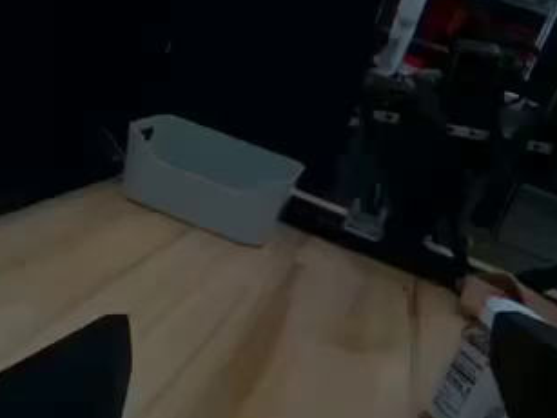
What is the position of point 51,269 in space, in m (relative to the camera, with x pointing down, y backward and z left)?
(0.050, -0.470, 0.185)

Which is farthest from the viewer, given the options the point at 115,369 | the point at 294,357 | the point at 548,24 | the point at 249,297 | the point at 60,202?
the point at 548,24

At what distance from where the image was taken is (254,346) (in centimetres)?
46.4

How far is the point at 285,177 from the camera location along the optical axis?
74.0cm

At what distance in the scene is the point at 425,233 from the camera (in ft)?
2.564

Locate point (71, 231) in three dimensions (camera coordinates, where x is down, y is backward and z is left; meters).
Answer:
(0.022, -0.545, 0.194)

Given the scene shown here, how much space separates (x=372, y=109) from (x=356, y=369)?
0.833 ft

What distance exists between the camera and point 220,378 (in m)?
0.409

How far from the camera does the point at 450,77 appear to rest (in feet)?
1.941

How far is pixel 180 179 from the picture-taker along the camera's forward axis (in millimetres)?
641

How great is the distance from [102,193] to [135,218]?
6.4 centimetres

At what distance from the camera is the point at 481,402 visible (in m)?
0.403

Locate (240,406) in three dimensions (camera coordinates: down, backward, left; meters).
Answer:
(0.132, -0.387, 0.026)

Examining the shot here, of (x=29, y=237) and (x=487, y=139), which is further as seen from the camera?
(x=487, y=139)

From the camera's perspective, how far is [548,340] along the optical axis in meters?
0.090

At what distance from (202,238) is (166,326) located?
19.3 centimetres

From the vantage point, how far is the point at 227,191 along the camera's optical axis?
0.637m

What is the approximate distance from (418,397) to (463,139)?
0.846 feet

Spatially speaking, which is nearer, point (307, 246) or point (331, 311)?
point (331, 311)

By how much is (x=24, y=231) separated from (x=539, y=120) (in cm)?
48.6

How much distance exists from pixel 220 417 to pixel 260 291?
19.8 centimetres

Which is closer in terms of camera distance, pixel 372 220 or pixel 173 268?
pixel 173 268

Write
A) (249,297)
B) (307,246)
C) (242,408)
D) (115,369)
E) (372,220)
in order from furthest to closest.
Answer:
1. (372,220)
2. (307,246)
3. (249,297)
4. (242,408)
5. (115,369)
